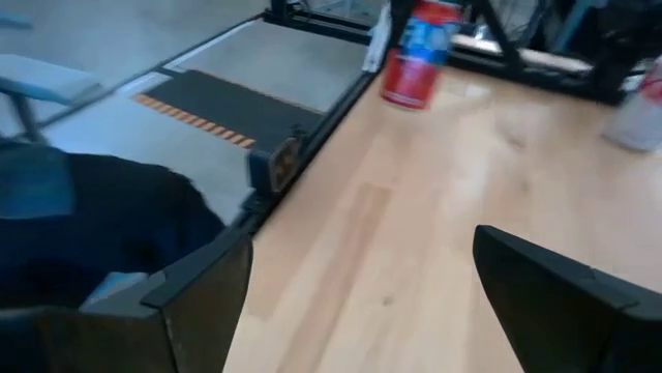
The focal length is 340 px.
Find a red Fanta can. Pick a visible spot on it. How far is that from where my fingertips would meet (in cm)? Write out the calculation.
Where the fingertips would meet: pixel (363, 247), depth ≈ 10.9 cm
Red Fanta can: pixel (415, 60), depth ≈ 42.4 cm
Forward = object depth - fingertip depth = 42.4 - 10.9 = 31.5 cm
Right of the fingertips ≈ 9.6 cm
Down from the fingertips ≈ -18.0 cm
Total distance = √(forward² + right² + down²) = √(31.5² + 9.6² + (-18.0)²) = 37.5 cm
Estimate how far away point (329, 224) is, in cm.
32.0
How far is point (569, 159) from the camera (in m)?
0.432
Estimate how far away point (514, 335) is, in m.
0.089
